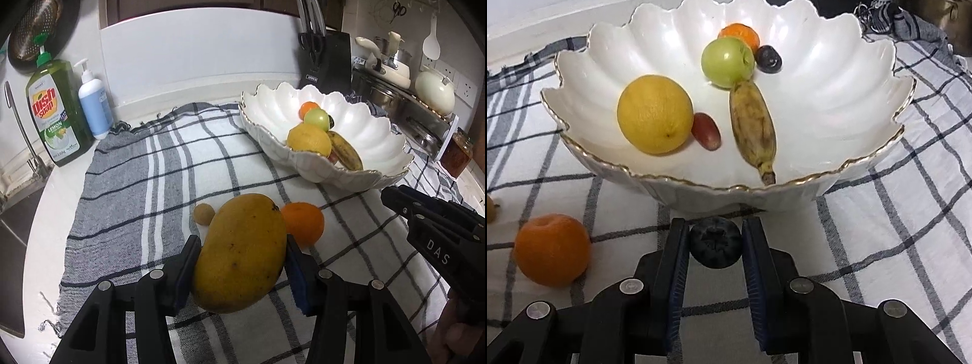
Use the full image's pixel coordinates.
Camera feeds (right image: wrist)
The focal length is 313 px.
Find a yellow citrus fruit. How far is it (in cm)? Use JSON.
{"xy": [655, 114], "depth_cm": 20.0}
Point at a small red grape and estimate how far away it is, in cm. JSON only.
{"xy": [707, 131], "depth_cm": 23.0}
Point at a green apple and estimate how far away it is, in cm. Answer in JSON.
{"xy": [728, 61], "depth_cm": 26.7}
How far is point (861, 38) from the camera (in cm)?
26.0
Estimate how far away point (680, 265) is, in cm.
9.0
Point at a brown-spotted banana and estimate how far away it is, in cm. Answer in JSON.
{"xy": [753, 126], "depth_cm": 21.5}
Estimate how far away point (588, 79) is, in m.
0.258
